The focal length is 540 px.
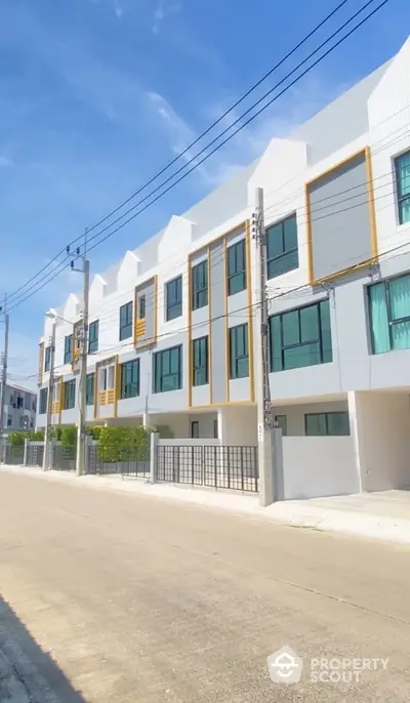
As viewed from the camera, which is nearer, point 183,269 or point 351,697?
point 351,697

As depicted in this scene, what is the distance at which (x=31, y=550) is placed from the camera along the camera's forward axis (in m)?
8.91

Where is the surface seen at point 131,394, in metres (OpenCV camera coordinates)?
(-4.43, 2.57, 32.69)

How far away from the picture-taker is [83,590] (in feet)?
21.1

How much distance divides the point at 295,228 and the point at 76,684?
18072mm

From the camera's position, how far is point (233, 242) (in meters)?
24.0

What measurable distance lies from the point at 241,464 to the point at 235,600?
12695mm

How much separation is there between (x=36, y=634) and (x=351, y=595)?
135 inches

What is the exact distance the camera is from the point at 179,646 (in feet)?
15.1

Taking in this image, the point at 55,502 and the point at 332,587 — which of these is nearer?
the point at 332,587

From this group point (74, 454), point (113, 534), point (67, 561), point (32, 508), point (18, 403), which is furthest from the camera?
point (18, 403)

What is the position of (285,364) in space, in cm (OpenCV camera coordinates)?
(300, 48, 2014)

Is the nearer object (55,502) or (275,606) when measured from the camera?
(275,606)

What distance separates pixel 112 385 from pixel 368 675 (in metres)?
32.7

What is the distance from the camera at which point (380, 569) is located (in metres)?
7.62

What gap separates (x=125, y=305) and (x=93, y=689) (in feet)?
103

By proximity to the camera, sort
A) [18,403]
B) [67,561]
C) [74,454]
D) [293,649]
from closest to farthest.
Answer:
[293,649] < [67,561] < [74,454] < [18,403]

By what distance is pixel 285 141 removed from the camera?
20844mm

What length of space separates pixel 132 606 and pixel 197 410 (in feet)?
68.9

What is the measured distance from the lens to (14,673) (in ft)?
13.5

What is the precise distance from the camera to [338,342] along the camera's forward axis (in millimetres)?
17672

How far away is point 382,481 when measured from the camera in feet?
56.1

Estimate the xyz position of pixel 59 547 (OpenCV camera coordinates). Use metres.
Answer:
(-2.46, 3.33, 9.16)
